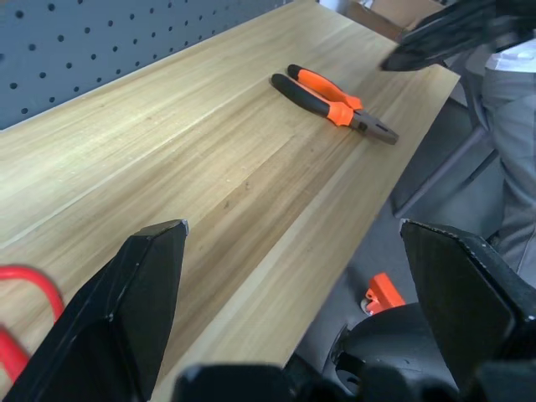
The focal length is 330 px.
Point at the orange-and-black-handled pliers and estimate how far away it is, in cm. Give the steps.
Pixel: (311, 91)
Edge pixels: (277, 73), (398, 135)
Span in the image = sqrt((398 - 277)^2 + (135 - 73)^2) = 136 px
True span ≈ 15.1 cm
Depth = focal length * true span / span in the image = 330 * 15.1 / 136 = 36.6 cm
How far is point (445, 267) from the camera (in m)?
0.082
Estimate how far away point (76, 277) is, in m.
0.217
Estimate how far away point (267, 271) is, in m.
0.247
